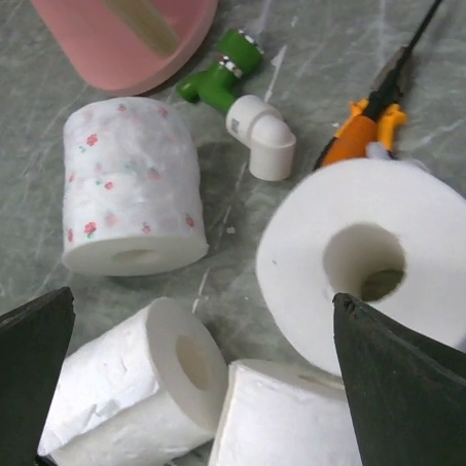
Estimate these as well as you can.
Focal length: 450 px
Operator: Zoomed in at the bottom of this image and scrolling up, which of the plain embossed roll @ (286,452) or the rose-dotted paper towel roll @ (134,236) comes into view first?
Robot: the plain embossed roll
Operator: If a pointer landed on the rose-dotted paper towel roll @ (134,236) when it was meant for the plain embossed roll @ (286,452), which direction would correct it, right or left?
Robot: right
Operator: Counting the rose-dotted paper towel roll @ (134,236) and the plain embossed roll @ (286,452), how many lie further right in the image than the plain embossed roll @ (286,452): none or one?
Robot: none
